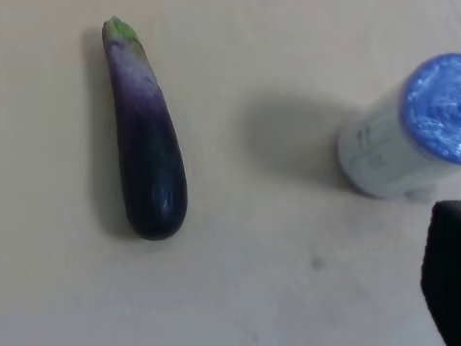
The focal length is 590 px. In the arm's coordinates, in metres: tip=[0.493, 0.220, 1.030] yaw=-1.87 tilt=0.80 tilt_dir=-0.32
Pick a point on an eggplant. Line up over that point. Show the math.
Eggplant: at (154, 184)
Where the gripper would land: (169, 325)
Offset right in the picture ≈ -0.008 m
Offset up in the picture ≈ 0.080 m
Picture right, in the arm's axes = (cos(yaw), sin(yaw)) = (cos(-1.87), sin(-1.87)) = (-0.295, -0.956)
Picture up, in the arm's axes = (-sin(yaw), cos(yaw)) = (0.956, -0.295)
Move = offset right * picture right + offset up * picture up = -0.008 * (-0.295, -0.956) + 0.080 * (0.956, -0.295) = (0.079, -0.016) m
New position = tip + move = (0.493, 0.220) + (0.079, -0.016) = (0.572, 0.204) m
Length of the move = sqrt(0.079^2 + (-0.016)^2) = 0.081 m
Lined up to begin with (within 0.02 m)? 0.081 >= 0.02, so no
